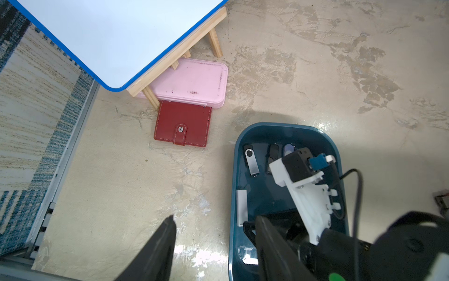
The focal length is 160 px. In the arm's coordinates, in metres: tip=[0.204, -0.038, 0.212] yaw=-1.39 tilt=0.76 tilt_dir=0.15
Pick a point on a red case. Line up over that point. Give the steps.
Red case: pixel (183, 121)
Where the gripper would land: (214, 199)
Error right in the picture ~ -0.063 m
Error up in the picture ~ 0.135 m
Picture right, in the arm's axes = (cos(yaw), sin(yaw)) = (cos(-1.39), sin(-1.39)) = (0.180, -0.984)
Picture up, in the arm's axes = (-sin(yaw), cos(yaw)) = (0.984, 0.180)
Move = error right * picture right + error up * picture up = -0.063 * (0.180, -0.984) + 0.135 * (0.984, 0.180) = (0.122, 0.086) m
Goal = tip + move = (0.204, -0.038) + (0.122, 0.086) = (0.326, 0.048) m
Length of the move = sqrt(0.122**2 + 0.086**2) = 0.149 m
Lined up before moving (within 0.02 m)? 0.149 >= 0.02, so no
